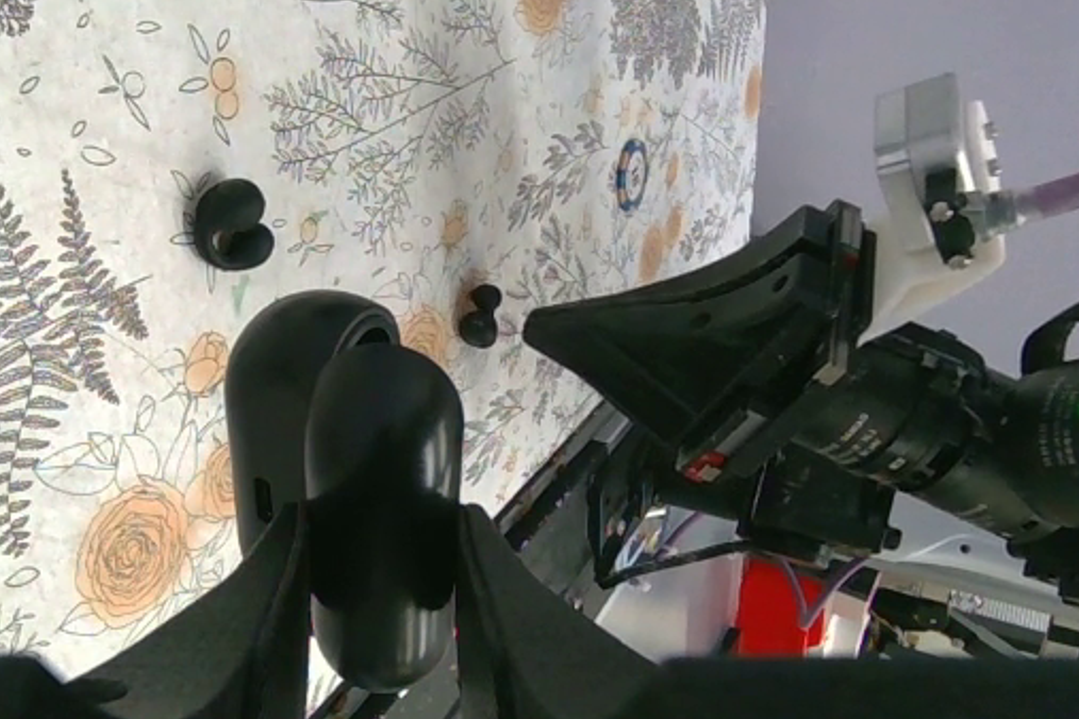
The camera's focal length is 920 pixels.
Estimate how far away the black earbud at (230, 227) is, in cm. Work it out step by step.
Real size ~ 2.5 cm
Edges: (219, 181), (240, 268)
Size in the image = sqrt((240 - 219)**2 + (268 - 181)**2) = 89 px
Distance from the camera = focal length * real size / size in the image = 920 * 2.5 / 89 = 25.8 cm
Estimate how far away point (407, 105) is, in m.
0.325
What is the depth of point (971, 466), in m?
0.326
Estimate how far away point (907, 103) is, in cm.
28.0
